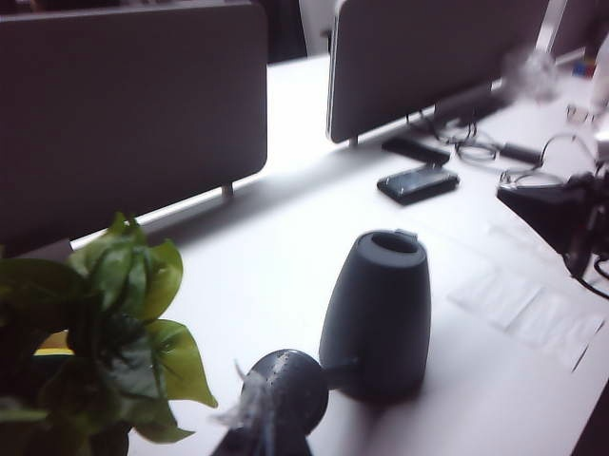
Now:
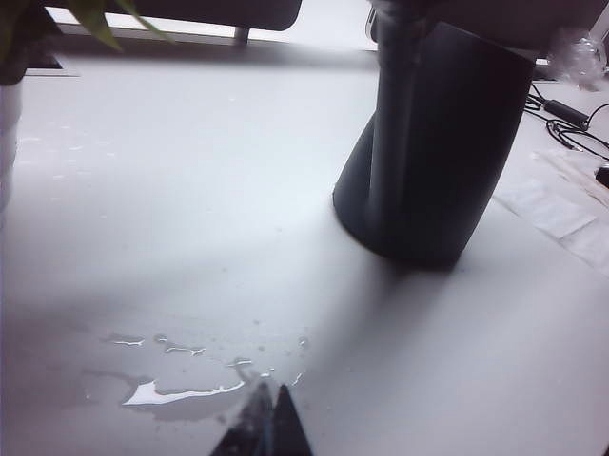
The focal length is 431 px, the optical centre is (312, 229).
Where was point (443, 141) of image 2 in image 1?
[378, 327]
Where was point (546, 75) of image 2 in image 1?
[503, 99]
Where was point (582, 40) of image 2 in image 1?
[529, 60]
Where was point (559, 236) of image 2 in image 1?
[506, 323]
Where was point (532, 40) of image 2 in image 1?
[481, 77]
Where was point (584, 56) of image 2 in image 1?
[534, 74]
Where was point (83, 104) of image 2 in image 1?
hidden
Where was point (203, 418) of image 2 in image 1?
out of view
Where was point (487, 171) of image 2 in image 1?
[416, 334]
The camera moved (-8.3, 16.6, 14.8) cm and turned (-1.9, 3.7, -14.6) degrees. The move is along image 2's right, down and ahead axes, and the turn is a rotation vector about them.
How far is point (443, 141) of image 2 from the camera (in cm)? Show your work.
Same point in image 1: (378, 327)
Lens distortion: small
With the camera's turn undone = (378, 327) rotated by (1.9, -3.7, 14.6) degrees = (325, 321)
Shift in y = 321 - 141 = 180 px
Pixels from centre = 321 - 229 = 92 px
Depth = (focal length · move down - pixels from centre · move ahead) / shift = (431 · 16.6 - 92 · 14.8) / 180 = (7154.6 - 1361.6) / 180 = 5793 / 180 = 32.2 cm
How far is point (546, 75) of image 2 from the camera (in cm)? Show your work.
Same point in image 1: (503, 99)
Lens distortion: small
With the camera's turn undone = (503, 99) rotated by (1.9, -3.7, 14.6) degrees = (500, 135)
Shift in y = 135 - 75 = 60 px
Pixels from centre = 135 - 229 = -94 px
Depth = (focal length · move down - pixels from centre · move ahead) / shift = (431 · 16.6 - (-94) · 14.8) / 60 = (7154.6 - (-1391.2)) / 60 = 8545.8 / 60 = 142.4 cm
